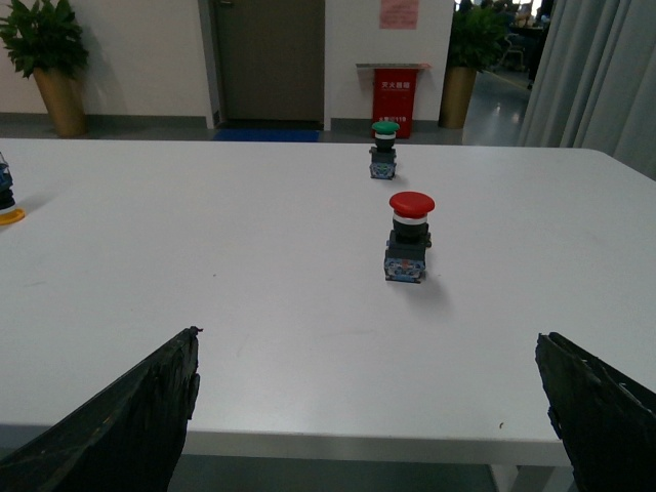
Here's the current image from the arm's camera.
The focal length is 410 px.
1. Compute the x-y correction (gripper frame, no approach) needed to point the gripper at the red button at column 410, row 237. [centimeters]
Right by 6.1 cm, then down by 9.3 cm
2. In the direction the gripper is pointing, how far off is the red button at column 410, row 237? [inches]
Around 9.0 in
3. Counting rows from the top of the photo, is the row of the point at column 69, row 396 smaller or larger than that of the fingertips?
Larger
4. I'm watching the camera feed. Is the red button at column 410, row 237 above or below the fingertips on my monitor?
Above
